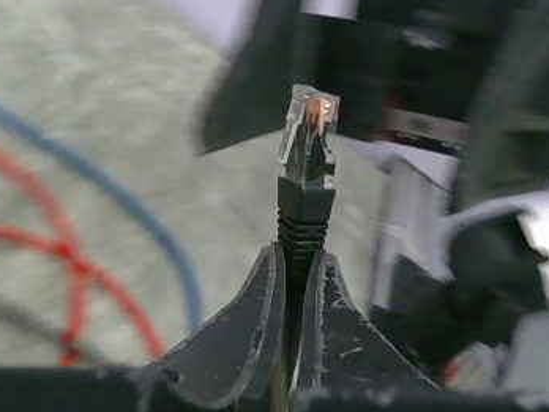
What's the camera depth reading for the spot at pixel 78,3?
0.590 m
Could you estimate how far the spot at pixel 392,97 is from the camera?
0.258 m
Estimate the depth separation of the spot at pixel 511,316 relative to the plug at 308,133.
0.309 m
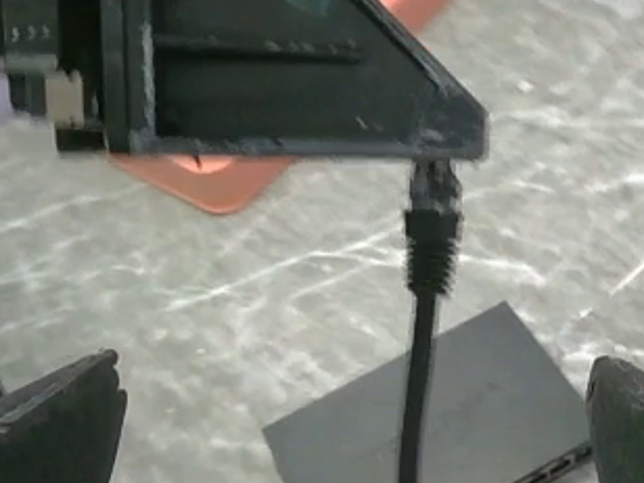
What's the camera depth reading for the spot at pixel 205,32?
0.186 m
Could you estimate how far the spot at pixel 111,264 is from the camera?
0.610 m
Estimate the depth separation of the spot at pixel 101,308 relative to the spot at pixel 561,323.
0.100 m
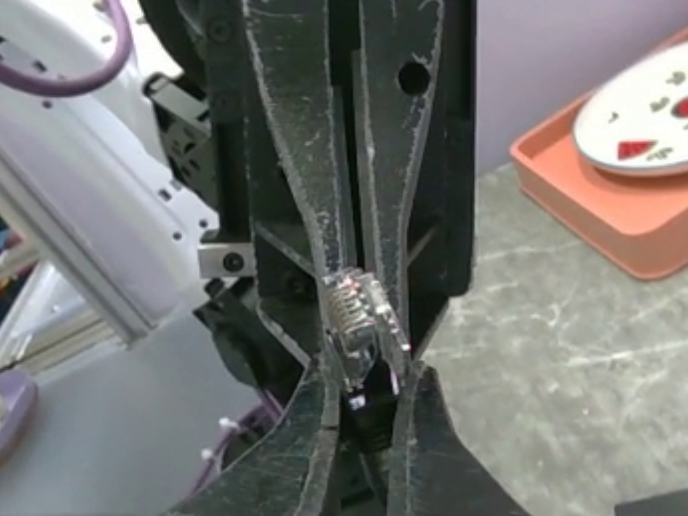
What's the camera depth reading for the spot at pixel 226,70?
0.198 m
Could you estimate how far the spot at pixel 84,463 is from the camera?
0.735 m
Estimate the depth separation of the spot at pixel 575,130 relative to the spot at pixel 623,250.
0.120 m
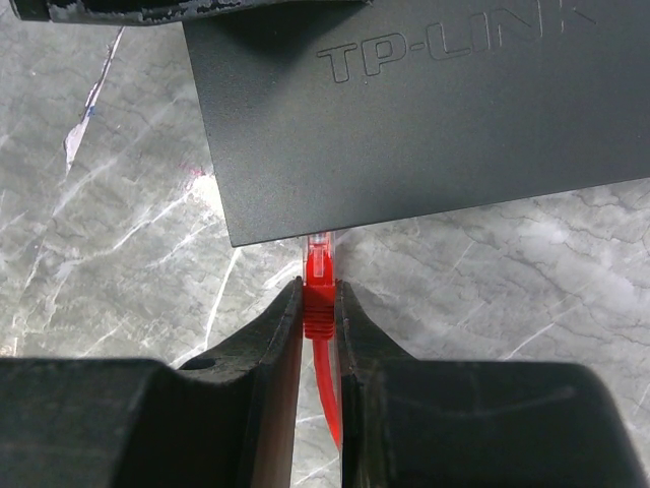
What's the camera depth reading for the red plug at 320,268?
0.142 m
Could you estimate how far the spot at pixel 511,372 is from the camera?
0.033 m
Estimate the depth separation of the spot at pixel 632,398 relative to the spot at pixel 515,99.
0.035 m
